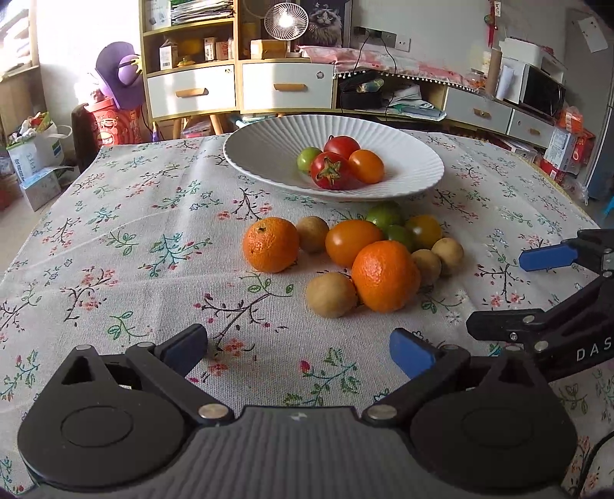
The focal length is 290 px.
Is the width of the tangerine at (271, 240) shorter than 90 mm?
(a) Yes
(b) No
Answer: a
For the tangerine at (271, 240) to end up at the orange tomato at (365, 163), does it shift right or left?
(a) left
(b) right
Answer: b
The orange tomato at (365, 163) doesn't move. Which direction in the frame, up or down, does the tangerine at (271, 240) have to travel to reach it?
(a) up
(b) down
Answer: a
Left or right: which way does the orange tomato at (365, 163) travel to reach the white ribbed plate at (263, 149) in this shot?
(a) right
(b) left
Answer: b
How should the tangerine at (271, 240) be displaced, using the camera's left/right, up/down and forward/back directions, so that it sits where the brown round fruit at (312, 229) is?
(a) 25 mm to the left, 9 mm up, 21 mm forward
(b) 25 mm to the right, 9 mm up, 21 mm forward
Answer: b
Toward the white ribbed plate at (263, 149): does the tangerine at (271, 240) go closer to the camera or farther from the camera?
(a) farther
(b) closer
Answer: a
